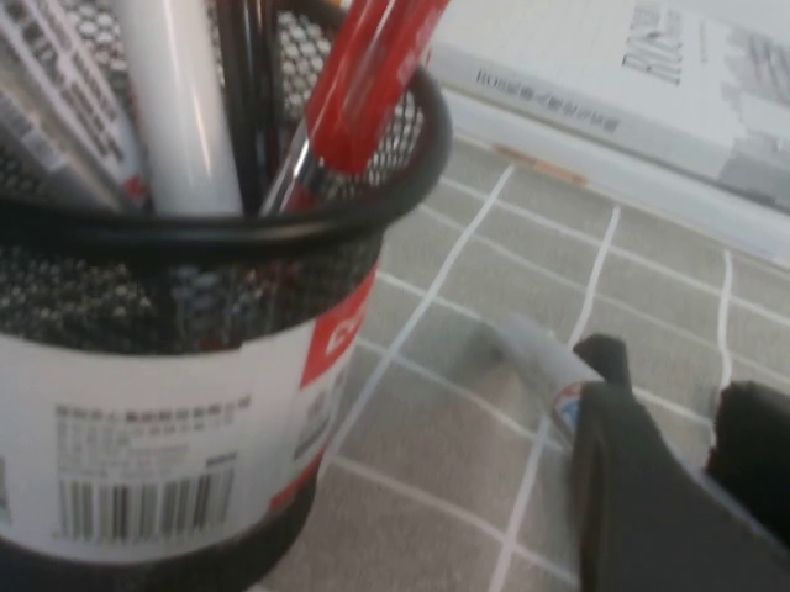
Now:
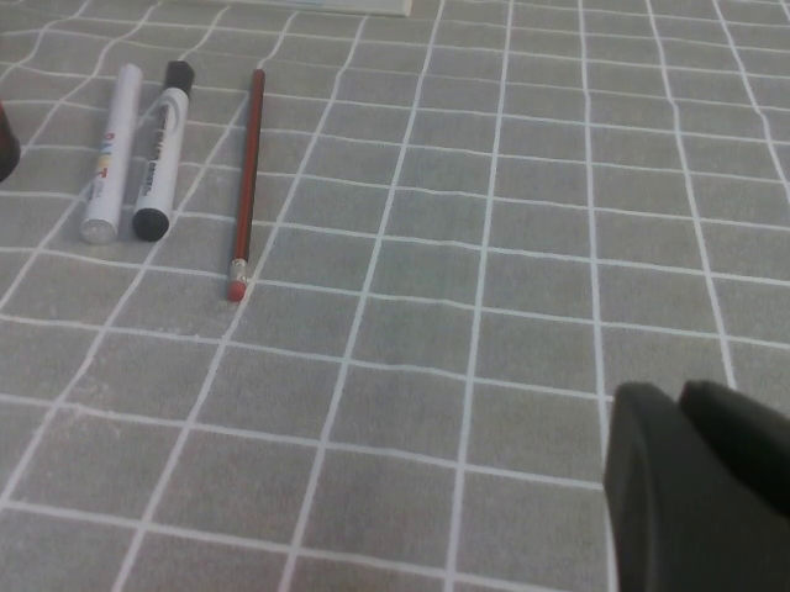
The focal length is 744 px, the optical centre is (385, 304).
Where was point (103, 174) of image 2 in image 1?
out of view
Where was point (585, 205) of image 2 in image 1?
out of view
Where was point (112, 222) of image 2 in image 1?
out of view
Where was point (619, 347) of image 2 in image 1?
out of view
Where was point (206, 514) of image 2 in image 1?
out of view
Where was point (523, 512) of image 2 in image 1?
out of view
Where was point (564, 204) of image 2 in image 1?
out of view
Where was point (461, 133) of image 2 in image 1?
out of view
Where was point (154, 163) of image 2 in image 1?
out of view
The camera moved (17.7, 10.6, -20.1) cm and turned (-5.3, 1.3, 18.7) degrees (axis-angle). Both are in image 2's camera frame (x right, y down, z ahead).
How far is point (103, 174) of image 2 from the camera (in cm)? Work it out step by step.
Same point in image 1: out of view, so can't triangulate
Depth by eye ≈ 36.1 cm
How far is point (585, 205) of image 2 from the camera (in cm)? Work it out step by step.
Same point in image 1: out of view, so can't triangulate
Depth by eye ≈ 35.8 cm
